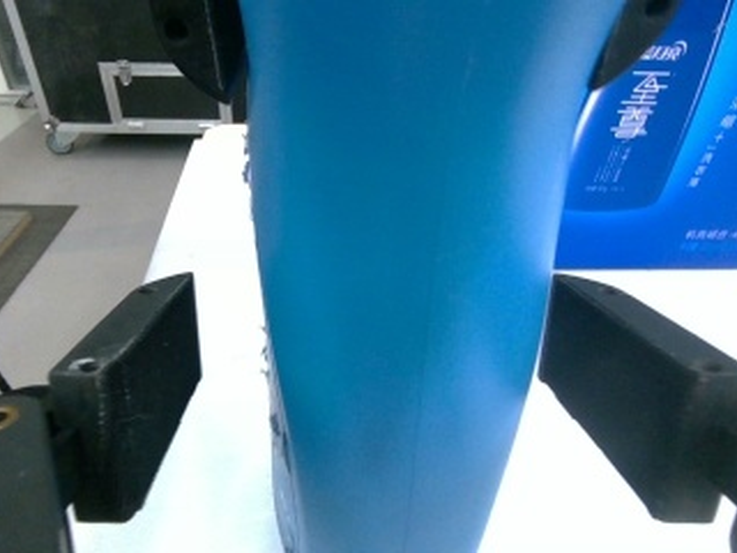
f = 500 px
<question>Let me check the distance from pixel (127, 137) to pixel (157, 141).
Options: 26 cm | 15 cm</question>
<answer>15 cm</answer>
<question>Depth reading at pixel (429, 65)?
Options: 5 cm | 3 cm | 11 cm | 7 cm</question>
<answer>5 cm</answer>
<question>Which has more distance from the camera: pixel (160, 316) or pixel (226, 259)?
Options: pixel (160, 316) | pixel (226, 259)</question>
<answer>pixel (226, 259)</answer>
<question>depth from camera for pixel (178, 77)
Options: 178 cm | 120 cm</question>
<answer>178 cm</answer>
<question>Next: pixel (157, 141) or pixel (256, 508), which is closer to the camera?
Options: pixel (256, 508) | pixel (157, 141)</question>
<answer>pixel (256, 508)</answer>
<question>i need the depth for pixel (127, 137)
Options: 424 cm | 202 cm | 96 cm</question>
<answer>202 cm</answer>
